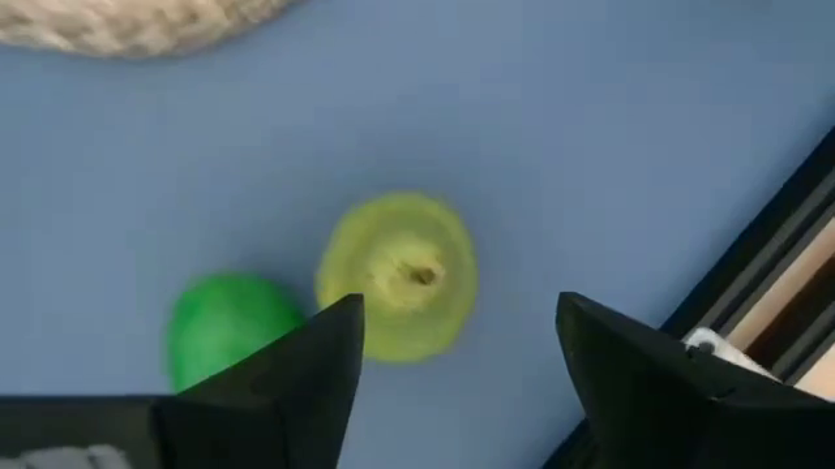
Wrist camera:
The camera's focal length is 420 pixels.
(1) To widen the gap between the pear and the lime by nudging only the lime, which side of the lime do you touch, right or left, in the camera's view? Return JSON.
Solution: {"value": "right"}
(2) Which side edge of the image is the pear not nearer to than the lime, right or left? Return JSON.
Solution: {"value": "left"}
